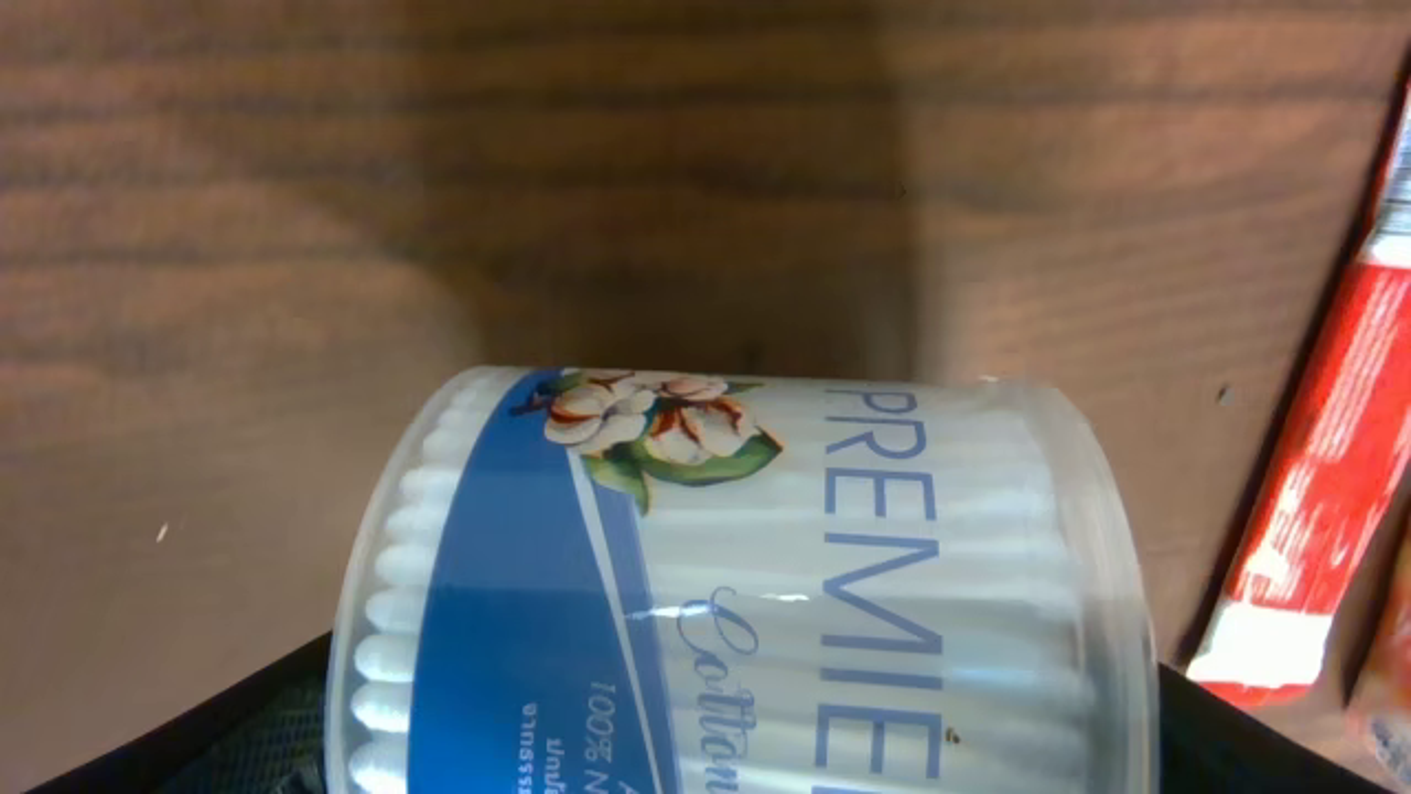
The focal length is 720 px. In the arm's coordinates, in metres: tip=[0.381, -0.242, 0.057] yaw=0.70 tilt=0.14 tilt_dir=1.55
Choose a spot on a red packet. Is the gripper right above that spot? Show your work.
Red packet: pixel (1339, 455)
Going straight down, the gripper lands at: (680, 450)
Error right in the picture ≈ 0.143 m
Error up in the picture ≈ 0.000 m
Picture right, in the arm's axes = (cos(yaw), sin(yaw)) = (cos(0.70), sin(0.70)) = (0.765, 0.644)
Picture up, in the arm's axes = (-sin(yaw), cos(yaw)) = (-0.644, 0.765)
Move = error right × picture right + error up × picture up = 0.143 × (0.765, 0.644) + 0.000 × (-0.644, 0.765) = (0.109, 0.092) m
Target = tip + move = (0.381, -0.242) + (0.109, 0.092) = (0.490, -0.150) m
Length of the move = √(0.109² + 0.092²) = 0.143 m
Lined up (within 0.02 m)? 0.143 ≥ 0.02, so no
